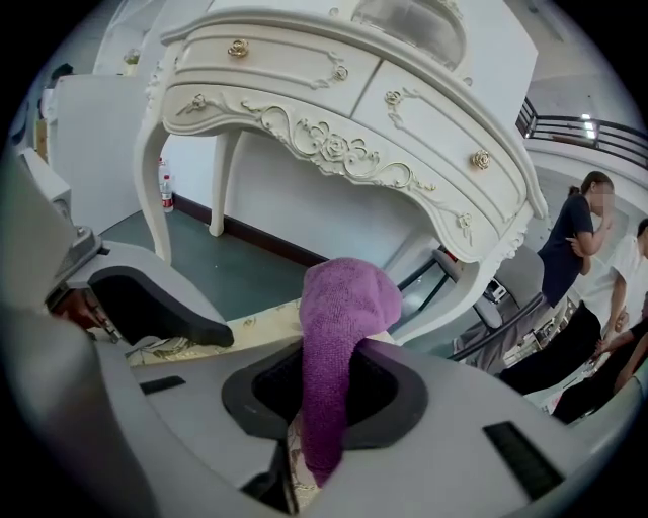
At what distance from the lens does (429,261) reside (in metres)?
0.763

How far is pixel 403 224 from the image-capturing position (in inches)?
26.36

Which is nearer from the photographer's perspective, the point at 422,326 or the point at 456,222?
the point at 456,222

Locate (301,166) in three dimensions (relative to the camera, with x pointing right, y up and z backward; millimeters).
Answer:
(-104, 383, -564)

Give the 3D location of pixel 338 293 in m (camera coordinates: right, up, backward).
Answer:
(0.008, -0.023, -0.103)

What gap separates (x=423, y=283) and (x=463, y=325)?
1.763ft

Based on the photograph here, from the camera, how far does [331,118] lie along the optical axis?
0.174 m

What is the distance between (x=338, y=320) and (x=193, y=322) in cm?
8.5

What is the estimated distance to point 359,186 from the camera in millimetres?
596

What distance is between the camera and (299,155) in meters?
0.210

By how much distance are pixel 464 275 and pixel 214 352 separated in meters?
0.516

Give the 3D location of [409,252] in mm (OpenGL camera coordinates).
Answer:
(391, 36, -671)

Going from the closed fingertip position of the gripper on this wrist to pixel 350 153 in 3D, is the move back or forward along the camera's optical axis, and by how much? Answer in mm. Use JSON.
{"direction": "forward", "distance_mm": 93}

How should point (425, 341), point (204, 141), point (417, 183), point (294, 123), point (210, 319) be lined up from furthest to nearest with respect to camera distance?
1. point (425, 341)
2. point (204, 141)
3. point (417, 183)
4. point (294, 123)
5. point (210, 319)

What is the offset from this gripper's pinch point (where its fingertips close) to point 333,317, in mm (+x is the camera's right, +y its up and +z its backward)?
(11, 17, 13)

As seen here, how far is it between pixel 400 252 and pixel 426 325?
405mm

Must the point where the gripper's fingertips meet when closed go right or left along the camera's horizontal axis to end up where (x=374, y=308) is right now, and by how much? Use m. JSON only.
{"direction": "right", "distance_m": 0.040}

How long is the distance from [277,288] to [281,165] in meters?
0.547

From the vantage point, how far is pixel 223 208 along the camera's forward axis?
648 mm

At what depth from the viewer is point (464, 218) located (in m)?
0.207

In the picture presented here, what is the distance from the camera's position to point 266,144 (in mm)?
509

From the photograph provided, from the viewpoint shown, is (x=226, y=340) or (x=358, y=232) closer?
(x=226, y=340)

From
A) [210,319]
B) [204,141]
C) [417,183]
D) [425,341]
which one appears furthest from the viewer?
[425,341]

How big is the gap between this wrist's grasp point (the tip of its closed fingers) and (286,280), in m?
0.656

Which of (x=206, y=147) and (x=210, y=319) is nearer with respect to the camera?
(x=210, y=319)

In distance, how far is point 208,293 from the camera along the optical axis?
1.828ft
